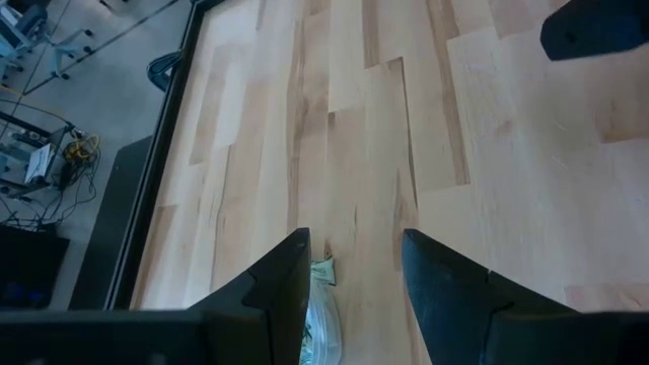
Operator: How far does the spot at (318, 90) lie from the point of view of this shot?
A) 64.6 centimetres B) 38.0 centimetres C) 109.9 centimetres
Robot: B
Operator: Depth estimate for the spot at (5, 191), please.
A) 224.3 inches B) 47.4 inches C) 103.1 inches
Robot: C
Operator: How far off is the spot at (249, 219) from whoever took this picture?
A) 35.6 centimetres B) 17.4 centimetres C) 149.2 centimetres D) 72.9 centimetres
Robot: A
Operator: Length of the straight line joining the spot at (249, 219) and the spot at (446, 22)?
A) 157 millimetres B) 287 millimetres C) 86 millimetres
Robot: B
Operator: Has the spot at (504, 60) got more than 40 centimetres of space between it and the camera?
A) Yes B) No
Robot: B
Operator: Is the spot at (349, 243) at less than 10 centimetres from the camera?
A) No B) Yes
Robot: A
